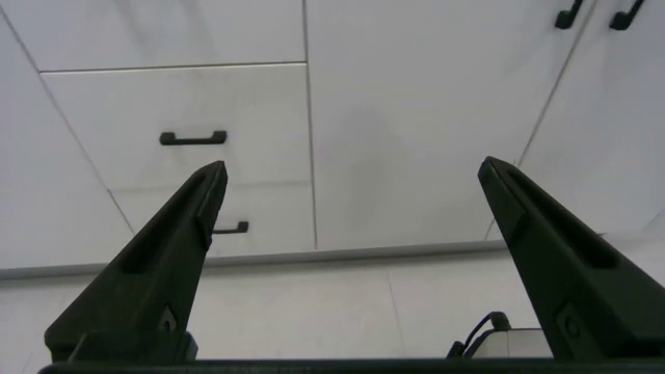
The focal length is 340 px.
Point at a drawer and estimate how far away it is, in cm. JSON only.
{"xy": [126, 105], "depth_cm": 52.2}
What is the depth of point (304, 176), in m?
0.630
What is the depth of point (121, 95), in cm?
51.2
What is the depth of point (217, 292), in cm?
81.1
